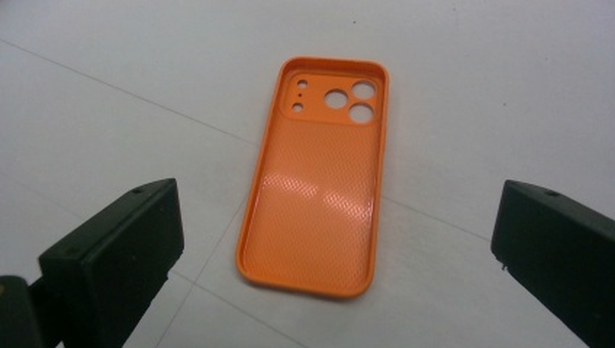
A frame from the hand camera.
The real width of the case located at (319,196) is roughly 3.1 inches.
Seen from the camera, the case located at (319,196) lies at a depth of 7.6 inches.
